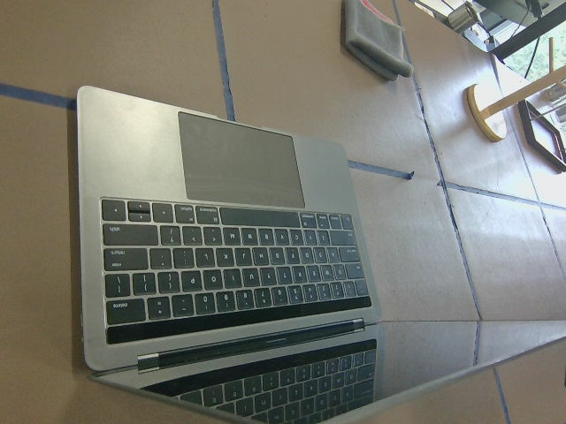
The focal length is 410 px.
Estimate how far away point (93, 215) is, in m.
0.298
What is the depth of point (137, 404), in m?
0.282
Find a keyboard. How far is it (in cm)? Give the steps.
Location: (189, 268)
Endpoints: (233, 207), (238, 324)
Apparent size = √((238 - 233)² + (324 - 207)²) = 117 px
True size ≈ 10.4 cm
Distance = focal length × true size / apparent size = 410 × 10.4 / 117 = 36.4 cm
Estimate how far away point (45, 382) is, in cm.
25.5
